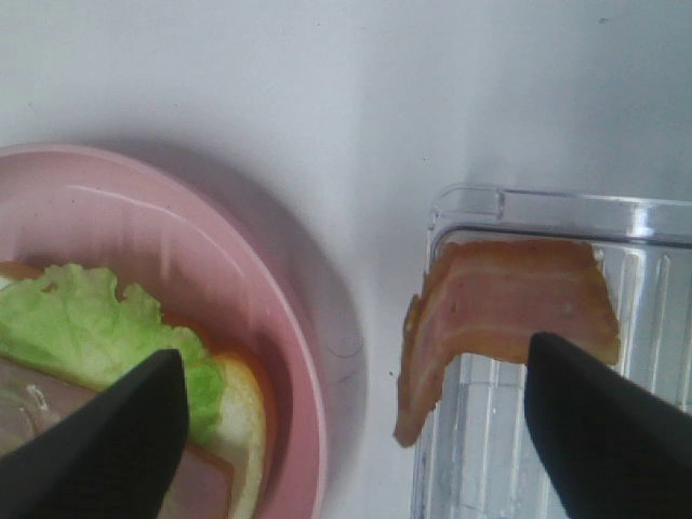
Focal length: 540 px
- To put the bacon strip near <491, 292> at the image centre by sliding the object itself, should it move left or right?
= left
- If you ran np.fliplr on the photo, which side would the bacon strip near <491, 292> appear on, left or right?
= left
